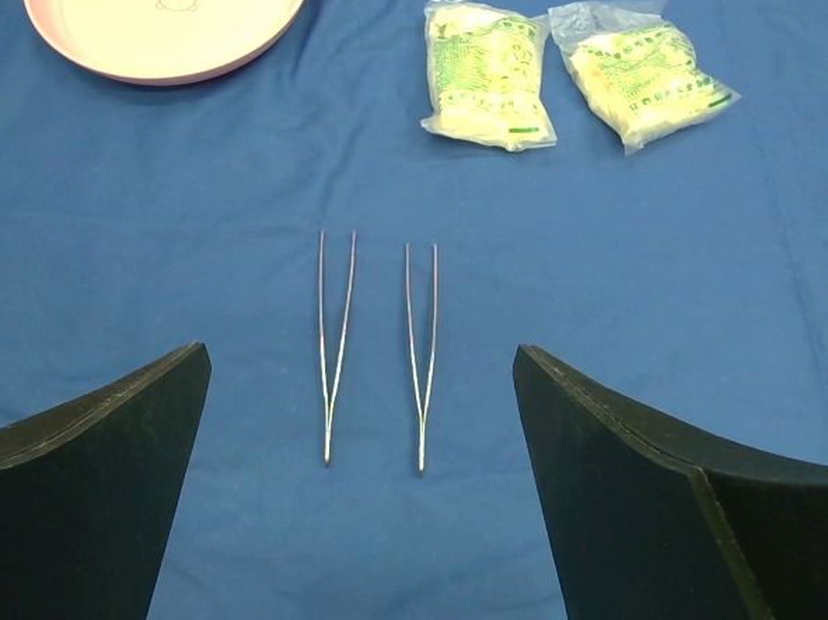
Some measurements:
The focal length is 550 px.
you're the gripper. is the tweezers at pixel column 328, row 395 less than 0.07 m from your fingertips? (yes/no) No.
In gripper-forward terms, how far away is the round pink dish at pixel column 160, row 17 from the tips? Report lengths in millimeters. 332
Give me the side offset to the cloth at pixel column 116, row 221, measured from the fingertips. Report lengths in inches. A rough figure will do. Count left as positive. 6
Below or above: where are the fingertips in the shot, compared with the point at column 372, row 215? Below.
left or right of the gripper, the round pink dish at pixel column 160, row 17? left
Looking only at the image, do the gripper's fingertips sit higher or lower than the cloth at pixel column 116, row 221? Lower.
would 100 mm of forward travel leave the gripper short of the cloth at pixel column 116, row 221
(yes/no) Yes.
